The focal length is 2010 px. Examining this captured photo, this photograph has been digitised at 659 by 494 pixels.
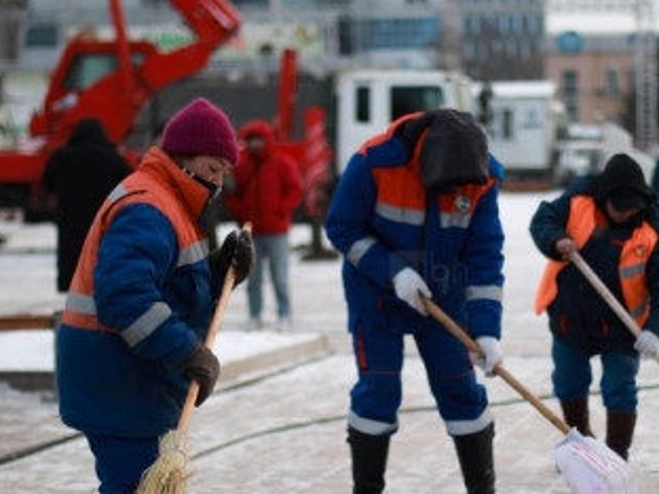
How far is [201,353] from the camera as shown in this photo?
529cm

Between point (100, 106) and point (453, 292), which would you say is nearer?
point (453, 292)

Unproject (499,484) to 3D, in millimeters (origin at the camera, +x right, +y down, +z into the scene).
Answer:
(683, 955, 8059)

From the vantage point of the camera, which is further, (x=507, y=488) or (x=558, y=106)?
(x=558, y=106)

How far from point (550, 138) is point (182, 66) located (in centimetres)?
2857

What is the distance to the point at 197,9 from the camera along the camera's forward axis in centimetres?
2559

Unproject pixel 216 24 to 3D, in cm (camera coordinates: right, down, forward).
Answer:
(-142, -281, 2557)

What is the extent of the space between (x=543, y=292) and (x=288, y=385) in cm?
355

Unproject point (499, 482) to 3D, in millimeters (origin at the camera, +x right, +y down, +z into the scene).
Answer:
(687, 952, 8106)

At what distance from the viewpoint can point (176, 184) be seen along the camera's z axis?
217 inches

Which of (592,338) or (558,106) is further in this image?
(558,106)

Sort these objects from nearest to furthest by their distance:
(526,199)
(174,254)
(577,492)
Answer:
(174,254) < (577,492) < (526,199)

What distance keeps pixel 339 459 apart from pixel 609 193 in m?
1.82

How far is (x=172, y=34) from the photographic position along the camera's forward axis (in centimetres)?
7052

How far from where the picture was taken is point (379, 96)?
35005 mm

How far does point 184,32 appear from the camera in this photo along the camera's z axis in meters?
72.9

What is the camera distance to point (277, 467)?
8.59 metres

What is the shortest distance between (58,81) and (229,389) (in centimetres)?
1578

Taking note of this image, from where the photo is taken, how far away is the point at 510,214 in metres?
34.0

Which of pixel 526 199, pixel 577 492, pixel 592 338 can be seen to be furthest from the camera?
pixel 526 199

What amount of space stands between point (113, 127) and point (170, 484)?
66.5 ft

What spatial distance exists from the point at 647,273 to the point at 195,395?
9.98 ft

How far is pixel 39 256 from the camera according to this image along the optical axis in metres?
25.3
